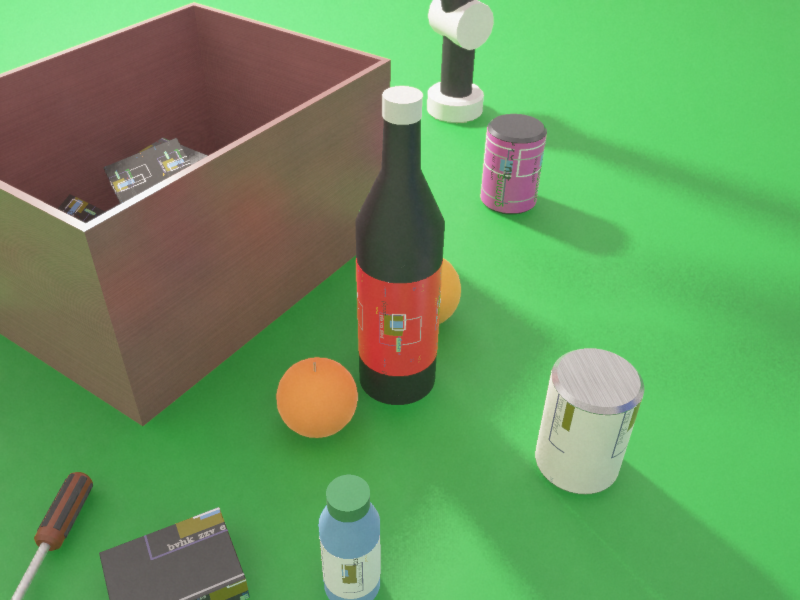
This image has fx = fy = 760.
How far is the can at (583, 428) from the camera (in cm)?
65.5
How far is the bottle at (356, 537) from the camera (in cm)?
52.8
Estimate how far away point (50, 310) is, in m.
0.691
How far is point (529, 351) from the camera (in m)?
0.798
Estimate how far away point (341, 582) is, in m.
0.555
